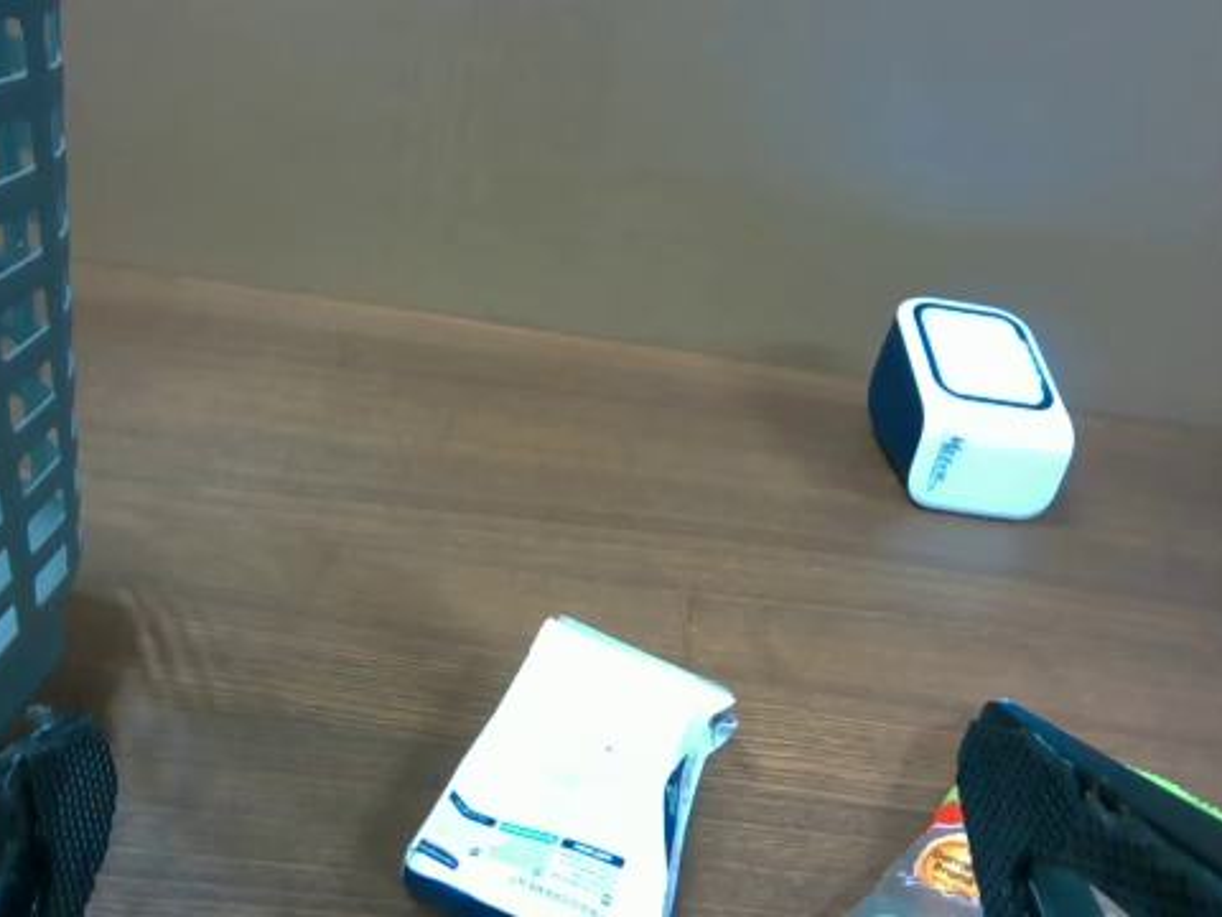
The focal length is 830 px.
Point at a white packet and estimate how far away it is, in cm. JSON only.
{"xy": [548, 839], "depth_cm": 24.9}
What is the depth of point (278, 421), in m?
0.472
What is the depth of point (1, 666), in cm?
25.5
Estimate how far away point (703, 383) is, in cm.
58.3
